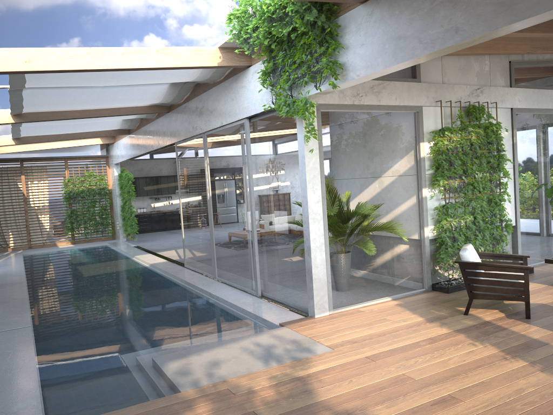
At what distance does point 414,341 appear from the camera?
4905 millimetres

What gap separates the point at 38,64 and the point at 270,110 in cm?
281

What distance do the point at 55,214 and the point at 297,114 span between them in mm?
19719

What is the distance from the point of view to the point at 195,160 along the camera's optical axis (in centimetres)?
940

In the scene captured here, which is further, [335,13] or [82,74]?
[82,74]

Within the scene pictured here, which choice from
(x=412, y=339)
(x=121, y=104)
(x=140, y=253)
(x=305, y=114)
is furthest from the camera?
(x=140, y=253)

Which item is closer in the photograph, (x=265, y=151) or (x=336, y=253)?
(x=336, y=253)

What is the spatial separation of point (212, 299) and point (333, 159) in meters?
3.15

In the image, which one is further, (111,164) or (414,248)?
(111,164)

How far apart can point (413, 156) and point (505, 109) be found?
84.7 inches

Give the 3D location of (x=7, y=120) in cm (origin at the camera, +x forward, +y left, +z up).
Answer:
(912, 513, 165)

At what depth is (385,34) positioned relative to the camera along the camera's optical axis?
4.45 metres

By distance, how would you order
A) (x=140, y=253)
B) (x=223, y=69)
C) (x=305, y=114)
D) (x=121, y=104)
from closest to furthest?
(x=305, y=114)
(x=223, y=69)
(x=121, y=104)
(x=140, y=253)

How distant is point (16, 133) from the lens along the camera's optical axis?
38.9 ft

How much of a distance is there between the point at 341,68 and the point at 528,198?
4852mm

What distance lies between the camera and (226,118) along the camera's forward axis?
25.7 feet

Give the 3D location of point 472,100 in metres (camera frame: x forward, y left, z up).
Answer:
(7.27, -2.97, 1.63)

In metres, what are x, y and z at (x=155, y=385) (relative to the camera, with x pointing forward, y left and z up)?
(4.47, 1.13, -1.65)

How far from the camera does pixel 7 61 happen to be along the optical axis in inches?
214

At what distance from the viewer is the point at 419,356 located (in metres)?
4.49

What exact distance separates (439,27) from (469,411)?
116 inches

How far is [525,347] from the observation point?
453 centimetres

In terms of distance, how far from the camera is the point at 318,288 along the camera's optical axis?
5.98m
